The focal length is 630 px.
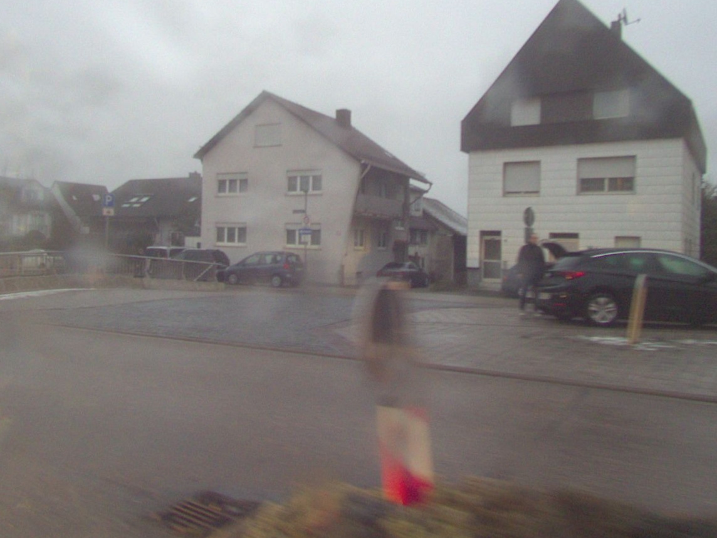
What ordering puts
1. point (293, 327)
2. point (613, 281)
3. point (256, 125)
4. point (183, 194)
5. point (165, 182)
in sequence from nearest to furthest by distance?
1. point (293, 327)
2. point (613, 281)
3. point (256, 125)
4. point (183, 194)
5. point (165, 182)

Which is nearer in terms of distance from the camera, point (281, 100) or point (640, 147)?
point (640, 147)

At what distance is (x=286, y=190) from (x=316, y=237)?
298cm

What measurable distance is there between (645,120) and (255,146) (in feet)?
62.4

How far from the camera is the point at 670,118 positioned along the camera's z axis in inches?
996

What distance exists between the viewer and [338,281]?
3209 cm

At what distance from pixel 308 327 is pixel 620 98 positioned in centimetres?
2160

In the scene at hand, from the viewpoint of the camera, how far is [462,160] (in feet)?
97.4

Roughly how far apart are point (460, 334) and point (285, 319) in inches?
121

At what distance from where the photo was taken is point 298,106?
36.1 metres

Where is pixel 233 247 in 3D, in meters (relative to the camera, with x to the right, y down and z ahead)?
(-7.09, -1.20, 34.84)

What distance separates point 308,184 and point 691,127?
57.0ft

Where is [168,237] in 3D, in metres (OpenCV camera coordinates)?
(-15.76, -2.50, 50.47)

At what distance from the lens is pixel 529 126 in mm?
27956

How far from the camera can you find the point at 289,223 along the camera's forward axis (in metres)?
33.2

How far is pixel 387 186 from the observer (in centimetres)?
3775

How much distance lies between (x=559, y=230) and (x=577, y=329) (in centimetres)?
1791

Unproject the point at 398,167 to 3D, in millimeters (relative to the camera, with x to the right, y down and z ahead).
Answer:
(2370, -5941, 37403)

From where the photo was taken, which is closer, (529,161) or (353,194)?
(529,161)

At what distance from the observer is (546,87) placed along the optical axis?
27.6 meters

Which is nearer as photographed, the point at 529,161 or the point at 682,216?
the point at 682,216

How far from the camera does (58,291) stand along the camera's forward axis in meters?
16.3

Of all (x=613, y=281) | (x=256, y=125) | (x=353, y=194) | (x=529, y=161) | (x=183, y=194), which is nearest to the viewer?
(x=613, y=281)
